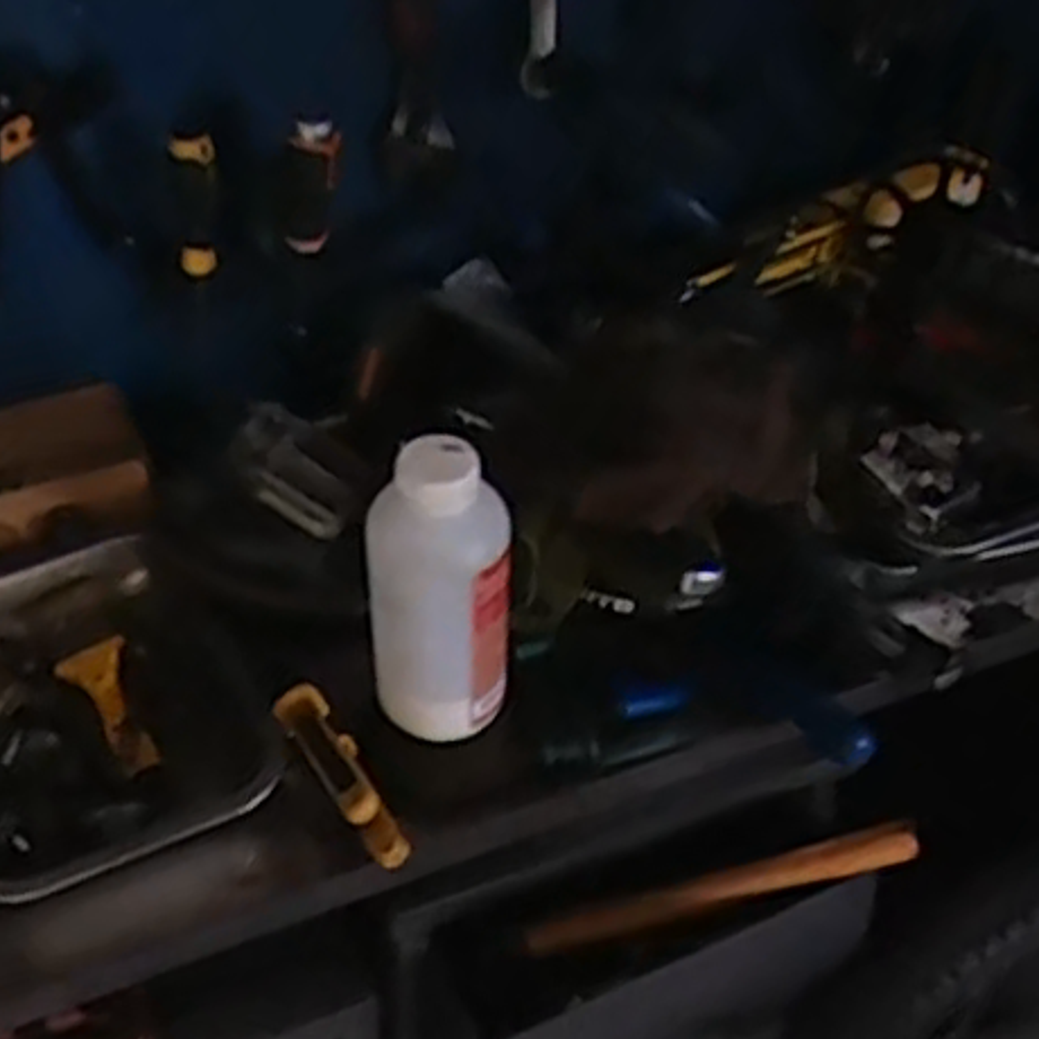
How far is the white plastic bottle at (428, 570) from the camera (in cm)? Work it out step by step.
Edge pixels: (437, 433), (437, 744)
Actual size ≈ 16.5 cm
Size in the image = 744 − 433 = 311 px
Focal length ≈ 1310 px
Depth = focal length × actual size ÷ size in the image = 1310 × 16.5 ÷ 311 = 69.5 cm
